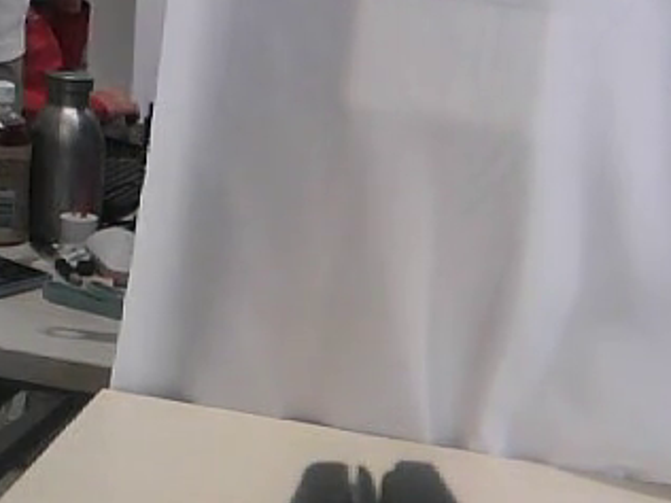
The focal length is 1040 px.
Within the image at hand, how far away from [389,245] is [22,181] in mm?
549

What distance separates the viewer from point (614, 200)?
0.636m

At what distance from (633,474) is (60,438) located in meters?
0.369

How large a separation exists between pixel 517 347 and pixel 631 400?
8.3 cm

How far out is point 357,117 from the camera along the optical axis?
2.144 feet

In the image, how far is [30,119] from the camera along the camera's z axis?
110.4 cm

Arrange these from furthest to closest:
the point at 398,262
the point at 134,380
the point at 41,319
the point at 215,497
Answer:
the point at 41,319 → the point at 134,380 → the point at 398,262 → the point at 215,497

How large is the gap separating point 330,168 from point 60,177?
19.90 inches

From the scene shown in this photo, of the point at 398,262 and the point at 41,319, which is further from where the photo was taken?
the point at 41,319

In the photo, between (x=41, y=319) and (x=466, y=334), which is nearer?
(x=466, y=334)

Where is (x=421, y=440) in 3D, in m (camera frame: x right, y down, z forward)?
(0.058, 0.128, 0.702)

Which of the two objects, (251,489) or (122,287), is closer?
(251,489)

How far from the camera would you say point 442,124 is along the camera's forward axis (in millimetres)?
643

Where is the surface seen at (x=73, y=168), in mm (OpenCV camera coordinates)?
(-267, -84, 1090)

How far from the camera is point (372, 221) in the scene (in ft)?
2.189

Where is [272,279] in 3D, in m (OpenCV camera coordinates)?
(-0.041, 0.018, 0.693)

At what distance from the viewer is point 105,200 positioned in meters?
1.165

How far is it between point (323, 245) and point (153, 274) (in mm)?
120

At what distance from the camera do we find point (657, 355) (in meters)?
0.654

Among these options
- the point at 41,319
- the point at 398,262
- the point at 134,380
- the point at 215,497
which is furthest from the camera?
the point at 41,319

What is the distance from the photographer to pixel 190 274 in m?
0.704

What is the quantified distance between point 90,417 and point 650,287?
36.8 centimetres

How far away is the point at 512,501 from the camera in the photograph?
2.092 feet
